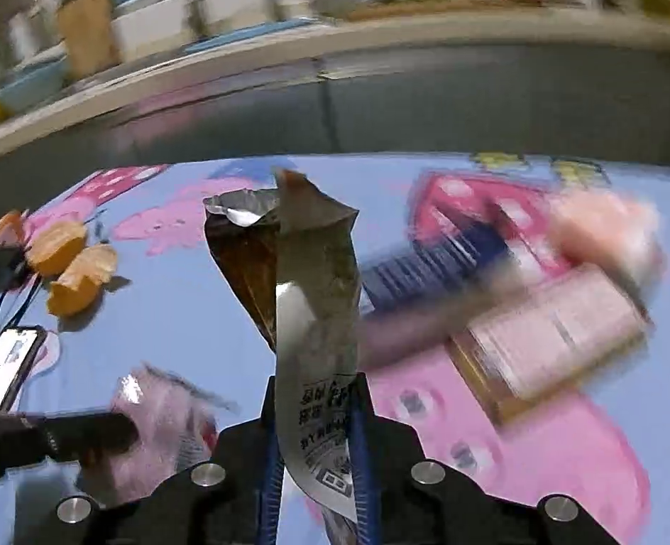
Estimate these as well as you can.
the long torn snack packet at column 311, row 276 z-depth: 97 mm
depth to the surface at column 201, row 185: 543 mm
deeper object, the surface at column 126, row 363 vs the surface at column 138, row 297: the surface at column 138, row 297
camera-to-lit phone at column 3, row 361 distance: 332 mm
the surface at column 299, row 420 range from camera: 101 mm
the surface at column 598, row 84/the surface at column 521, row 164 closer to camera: the surface at column 521, row 164
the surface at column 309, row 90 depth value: 719 mm
